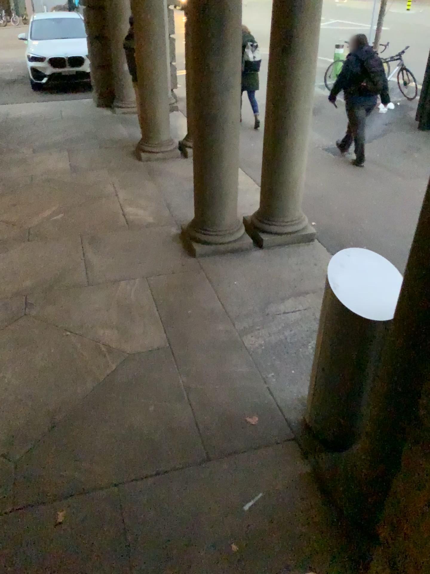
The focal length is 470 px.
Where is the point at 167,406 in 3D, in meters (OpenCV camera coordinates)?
(-0.28, 0.75, 2.86)

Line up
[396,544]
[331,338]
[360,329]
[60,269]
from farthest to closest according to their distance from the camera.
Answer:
[60,269] > [331,338] > [360,329] > [396,544]

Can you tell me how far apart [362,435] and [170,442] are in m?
1.10

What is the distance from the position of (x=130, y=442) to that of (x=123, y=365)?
643mm

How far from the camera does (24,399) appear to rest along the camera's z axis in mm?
2887

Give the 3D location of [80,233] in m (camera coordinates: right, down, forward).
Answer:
(-1.35, -0.48, 4.79)

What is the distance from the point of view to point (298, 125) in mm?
4141

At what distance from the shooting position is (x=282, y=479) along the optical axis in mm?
2436

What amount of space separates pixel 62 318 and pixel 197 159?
5.85 feet

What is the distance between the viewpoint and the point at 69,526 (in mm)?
2209

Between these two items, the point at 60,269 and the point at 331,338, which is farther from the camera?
the point at 60,269

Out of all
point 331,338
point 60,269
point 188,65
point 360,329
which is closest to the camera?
point 360,329

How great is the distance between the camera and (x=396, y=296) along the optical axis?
1874 millimetres

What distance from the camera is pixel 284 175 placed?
4.38 m

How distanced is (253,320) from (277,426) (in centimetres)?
102

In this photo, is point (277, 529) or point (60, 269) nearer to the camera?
point (277, 529)

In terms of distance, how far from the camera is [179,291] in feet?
12.9

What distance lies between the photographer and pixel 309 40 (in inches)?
150

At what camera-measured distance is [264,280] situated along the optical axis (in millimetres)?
4102

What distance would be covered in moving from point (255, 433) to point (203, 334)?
944 mm

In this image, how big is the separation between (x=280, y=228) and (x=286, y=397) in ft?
6.92

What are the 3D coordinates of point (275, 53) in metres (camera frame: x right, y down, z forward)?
(0.51, -1.88, 3.93)

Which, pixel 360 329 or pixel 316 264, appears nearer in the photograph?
pixel 360 329
